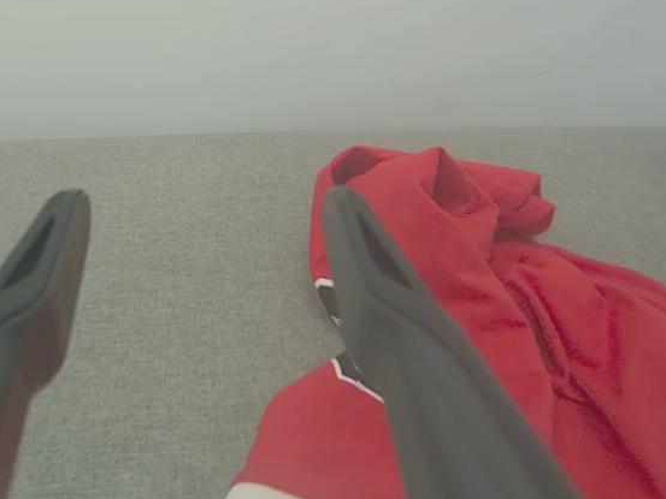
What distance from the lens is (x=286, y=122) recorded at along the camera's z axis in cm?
65.9

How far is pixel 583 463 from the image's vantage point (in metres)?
0.24

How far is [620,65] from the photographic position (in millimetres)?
699

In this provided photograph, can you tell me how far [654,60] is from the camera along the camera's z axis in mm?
704

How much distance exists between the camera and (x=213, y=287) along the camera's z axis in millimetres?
304

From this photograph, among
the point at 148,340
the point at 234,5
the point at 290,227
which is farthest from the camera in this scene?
the point at 234,5

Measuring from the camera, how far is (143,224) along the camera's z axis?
34.2cm

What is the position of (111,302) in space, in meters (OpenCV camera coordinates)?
(-0.111, 0.027, 0.289)

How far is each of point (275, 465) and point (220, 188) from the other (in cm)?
21.8

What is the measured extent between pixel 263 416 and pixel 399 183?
0.350 feet

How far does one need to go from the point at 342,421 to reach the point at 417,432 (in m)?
0.16

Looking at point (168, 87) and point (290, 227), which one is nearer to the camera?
point (290, 227)

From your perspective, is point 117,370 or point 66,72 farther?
point 66,72

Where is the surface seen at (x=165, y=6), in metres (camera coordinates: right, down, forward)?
(-0.167, -0.246, 0.553)

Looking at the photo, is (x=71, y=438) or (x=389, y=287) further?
(x=71, y=438)

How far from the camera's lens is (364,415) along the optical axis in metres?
0.23

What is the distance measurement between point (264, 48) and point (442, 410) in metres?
0.58

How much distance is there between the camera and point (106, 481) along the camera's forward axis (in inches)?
8.75

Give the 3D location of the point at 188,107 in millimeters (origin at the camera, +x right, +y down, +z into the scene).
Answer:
(-160, -157, 627)

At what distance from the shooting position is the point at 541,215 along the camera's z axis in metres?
0.31

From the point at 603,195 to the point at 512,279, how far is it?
0.18 meters

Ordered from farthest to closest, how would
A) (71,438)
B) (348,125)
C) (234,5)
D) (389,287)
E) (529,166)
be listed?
(348,125) > (234,5) > (529,166) > (71,438) > (389,287)

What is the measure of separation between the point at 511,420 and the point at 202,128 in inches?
24.35
